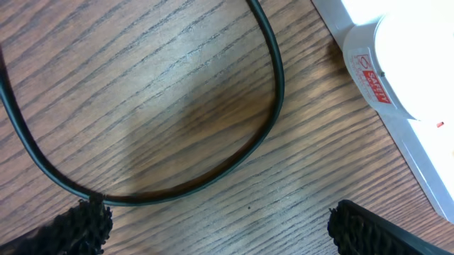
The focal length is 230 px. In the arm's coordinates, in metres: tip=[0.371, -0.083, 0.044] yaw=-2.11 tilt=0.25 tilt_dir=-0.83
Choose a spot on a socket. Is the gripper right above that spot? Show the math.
Socket: pixel (416, 78)
Where the gripper would land: (219, 166)
Gap right in the picture ≈ 0.073 m
Gap up in the picture ≈ 0.054 m
Picture right, in the arm's axes = (cos(yaw), sin(yaw)) = (cos(-2.11), sin(-2.11)) = (-0.513, -0.858)
Picture up, in the arm's axes = (-sin(yaw), cos(yaw)) = (0.858, -0.513)
Move = gap right * picture right + gap up * picture up = 0.073 * (-0.513, -0.858) + 0.054 * (0.858, -0.513) = (0.009, -0.090) m
Target = tip + move = (0.371, -0.083) + (0.009, -0.090) = (0.380, -0.173) m
Length of the move = sqrt(0.009^2 + (-0.090)^2) = 0.090 m
Lined up (within 0.02 m)? 0.090 >= 0.02, so no
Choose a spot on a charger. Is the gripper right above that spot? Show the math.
Charger: pixel (279, 84)
Where the gripper would land: (219, 166)
Gap right in the picture ≈ 0.034 m
Gap up in the picture ≈ 0.051 m
Picture right, in the arm's axes = (cos(yaw), sin(yaw)) = (cos(-2.11), sin(-2.11)) = (-0.513, -0.858)
Picture up, in the arm's axes = (-sin(yaw), cos(yaw)) = (0.858, -0.513)
Move = gap right * picture right + gap up * picture up = 0.034 * (-0.513, -0.858) + 0.051 * (0.858, -0.513) = (0.026, -0.055) m
Target = tip + move = (0.371, -0.083) + (0.026, -0.055) = (0.397, -0.138) m
Length of the move = sqrt(0.026^2 + (-0.055)^2) = 0.061 m
Lined up (within 0.02 m)? 0.061 >= 0.02, so no
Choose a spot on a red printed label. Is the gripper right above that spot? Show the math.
Red printed label: pixel (369, 74)
Where the gripper would land: (219, 166)
Gap right in the picture ≈ 0.061 m
Gap up in the picture ≈ 0.055 m
Picture right, in the arm's axes = (cos(yaw), sin(yaw)) = (cos(-2.11), sin(-2.11)) = (-0.513, -0.858)
Picture up, in the arm's axes = (-sin(yaw), cos(yaw)) = (0.858, -0.513)
Move = gap right * picture right + gap up * picture up = 0.061 * (-0.513, -0.858) + 0.055 * (0.858, -0.513) = (0.016, -0.081) m
Target = tip + move = (0.371, -0.083) + (0.016, -0.081) = (0.387, -0.164) m
Length of the move = sqrt(0.016^2 + (-0.081)^2) = 0.083 m
Lined up (within 0.02 m)? 0.083 >= 0.02, so no
